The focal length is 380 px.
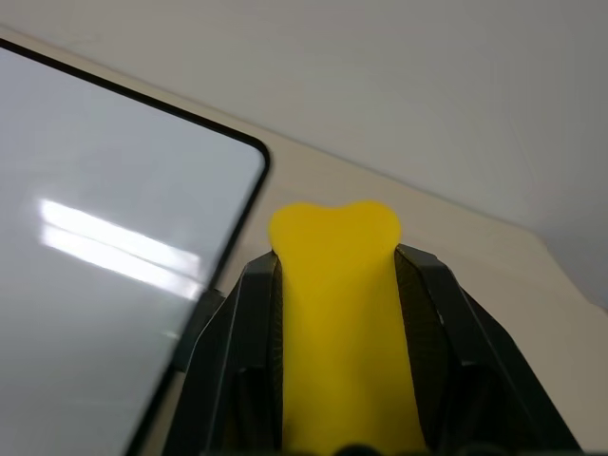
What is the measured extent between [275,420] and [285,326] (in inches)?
0.88

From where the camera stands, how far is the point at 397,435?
0.247 feet

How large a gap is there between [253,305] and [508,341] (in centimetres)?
4.7

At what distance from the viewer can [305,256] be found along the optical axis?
0.313 ft

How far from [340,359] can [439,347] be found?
0.081ft

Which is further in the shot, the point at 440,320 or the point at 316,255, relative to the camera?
the point at 316,255

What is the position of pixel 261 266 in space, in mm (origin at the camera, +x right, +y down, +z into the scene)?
(-9, 9, 92)

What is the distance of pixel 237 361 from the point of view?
0.06 metres

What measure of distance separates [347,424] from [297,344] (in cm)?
1.9

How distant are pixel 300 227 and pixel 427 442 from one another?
2.22 inches

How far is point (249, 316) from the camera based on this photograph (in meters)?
0.07

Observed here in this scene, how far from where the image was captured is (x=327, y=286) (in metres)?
0.09

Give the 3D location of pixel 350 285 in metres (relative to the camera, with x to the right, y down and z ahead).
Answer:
(0.013, 0.014, 0.092)

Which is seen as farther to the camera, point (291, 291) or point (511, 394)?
point (291, 291)

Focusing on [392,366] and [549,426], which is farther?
[392,366]

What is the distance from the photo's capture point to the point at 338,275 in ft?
0.31

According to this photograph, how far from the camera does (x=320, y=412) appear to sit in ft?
0.26

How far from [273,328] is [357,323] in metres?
0.03

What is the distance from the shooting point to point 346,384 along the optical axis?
0.268ft

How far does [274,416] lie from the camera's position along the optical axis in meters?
0.06

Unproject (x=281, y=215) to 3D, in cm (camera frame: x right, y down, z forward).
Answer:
(-0.5, -0.3, 10.3)
